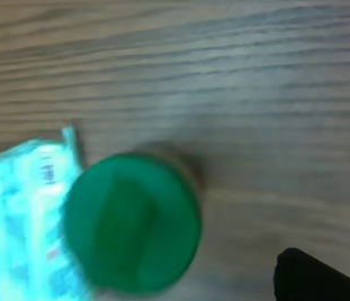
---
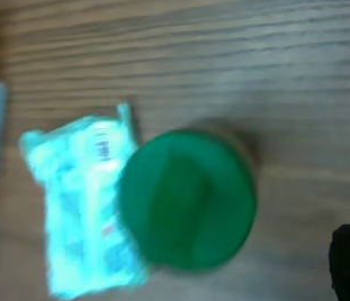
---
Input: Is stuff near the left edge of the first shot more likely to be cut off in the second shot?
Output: no
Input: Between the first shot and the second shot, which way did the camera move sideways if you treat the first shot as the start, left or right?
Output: left
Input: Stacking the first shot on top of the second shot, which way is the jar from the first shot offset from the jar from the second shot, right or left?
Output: left
